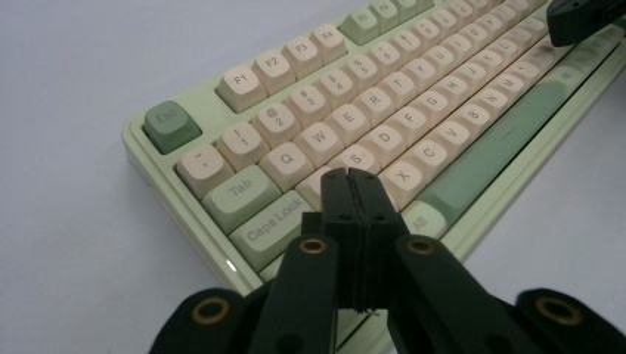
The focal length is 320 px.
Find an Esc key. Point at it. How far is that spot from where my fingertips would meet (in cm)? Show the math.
Where the fingertips would meet: pixel (340, 198), depth ≈ 11.4 cm
Esc key: pixel (172, 126), depth ≈ 13.4 cm
Forward = object depth - fingertip depth = 13.4 - 11.4 = 2.0 cm
Right of the fingertips ≈ -6.9 cm
Down from the fingertips ≈ -2.9 cm
Distance = √(forward² + right² + down²) = √(2.0² + (-6.9)² + (-2.9)²) = 7.7 cm
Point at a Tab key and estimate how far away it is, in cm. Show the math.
Location: (241, 193)
Edge pixels: (213, 217), (267, 177)
Size in pixels = √((267 - 213)² + (217 - 177)²) = 67 px
Real size ≈ 2.6 cm
Depth = focal length × real size / size in pixels = 320 × 2.6 / 67 = 12.4 cm
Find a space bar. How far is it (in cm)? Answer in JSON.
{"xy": [496, 145], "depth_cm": 15.3}
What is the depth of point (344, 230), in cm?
7.6
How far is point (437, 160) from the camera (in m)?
0.143
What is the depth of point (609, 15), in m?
0.168
